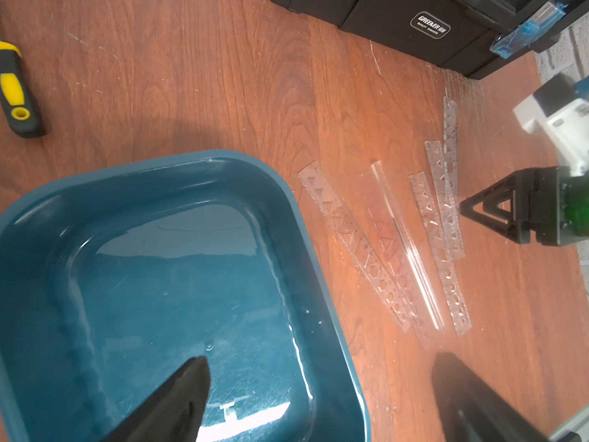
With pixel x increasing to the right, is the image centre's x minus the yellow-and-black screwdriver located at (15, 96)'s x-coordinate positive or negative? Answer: positive
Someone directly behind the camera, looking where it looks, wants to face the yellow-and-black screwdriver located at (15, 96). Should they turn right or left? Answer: left
